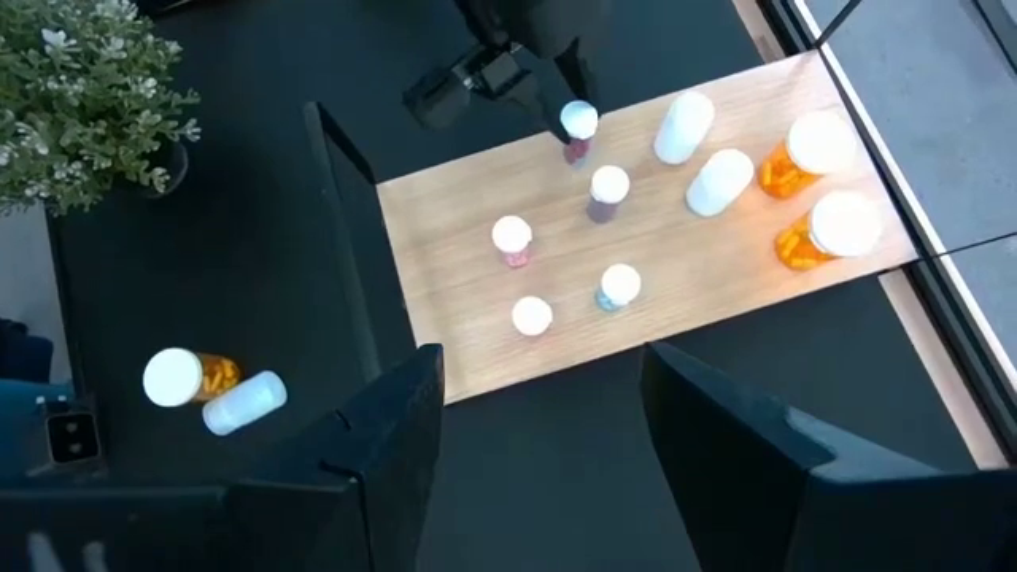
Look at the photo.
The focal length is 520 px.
[request] Measuring each object's horizontal distance from the right edge of the image, which is closer, the bottle @ (687, 124) or the cap @ (846, 221)?
[reply] the cap
[request] Suppose the bottle @ (687, 124) and the cap @ (846, 221) switched positions. On which side of the cap @ (846, 221) would the bottle @ (687, 124) then be, left or right?
[reply] right
